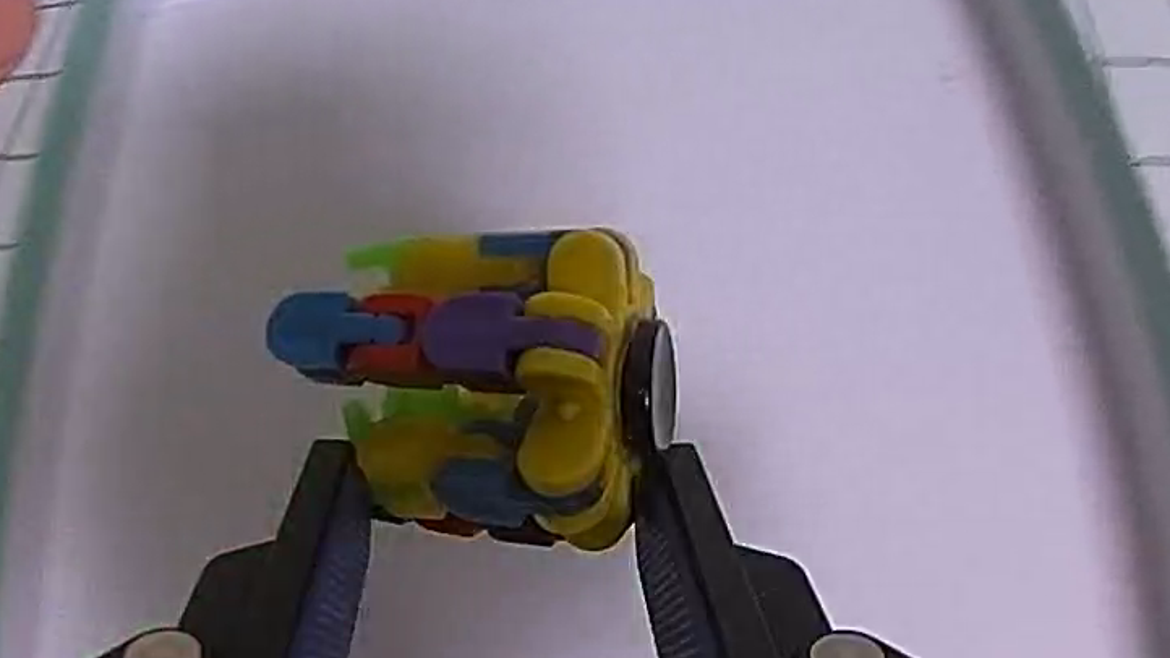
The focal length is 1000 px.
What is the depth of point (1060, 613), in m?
0.150
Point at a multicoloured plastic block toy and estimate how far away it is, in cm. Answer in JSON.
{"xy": [514, 355], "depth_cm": 10.2}
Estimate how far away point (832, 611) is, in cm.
16.1
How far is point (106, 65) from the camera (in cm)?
24.8
